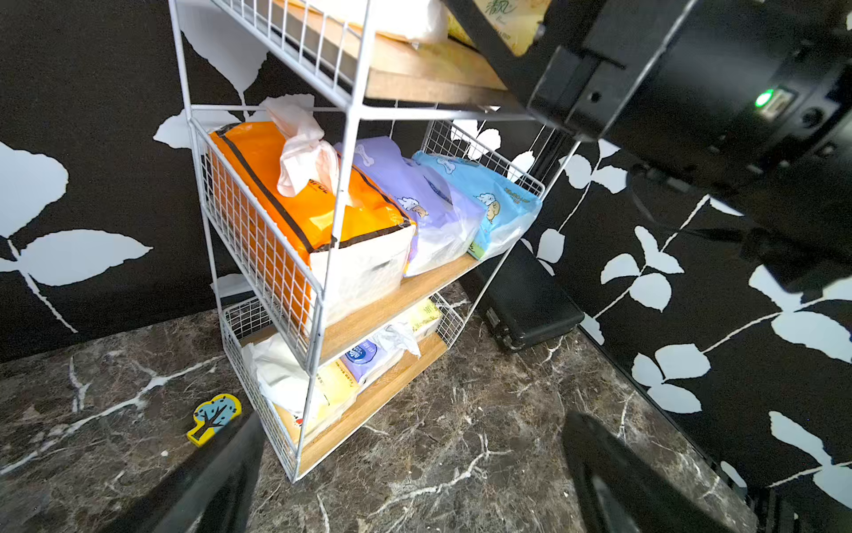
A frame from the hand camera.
- Which side of the blue pack seen at [513, 206] needs a block so the orange pack seen at [377, 234] can't slide sideways into it, left or right, from the camera's view?
- Left.
- If a divider is placed between the orange pack seen at [377, 234] and the blue pack seen at [513, 206], on which side of it in the image does the blue pack seen at [513, 206] end up, left or right?
- Right.
